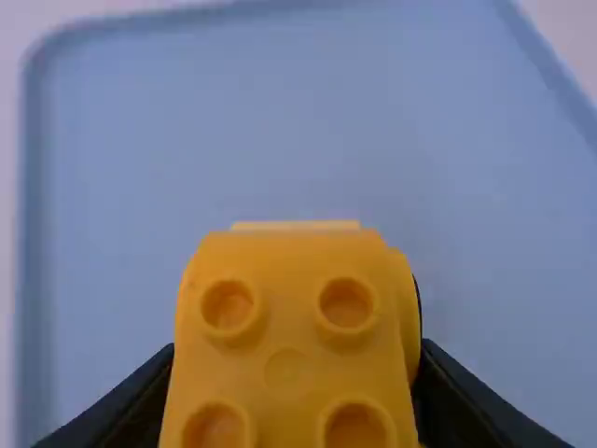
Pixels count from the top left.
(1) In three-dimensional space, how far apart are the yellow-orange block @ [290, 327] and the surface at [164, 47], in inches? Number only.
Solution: 7.5
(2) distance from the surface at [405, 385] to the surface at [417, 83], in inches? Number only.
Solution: 6.8
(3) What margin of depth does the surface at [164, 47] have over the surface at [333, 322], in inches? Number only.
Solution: 5.1
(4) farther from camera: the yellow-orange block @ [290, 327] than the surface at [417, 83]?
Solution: no
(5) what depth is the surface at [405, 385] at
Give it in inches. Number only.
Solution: 2.7
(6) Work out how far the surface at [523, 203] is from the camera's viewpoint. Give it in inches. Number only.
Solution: 6.7
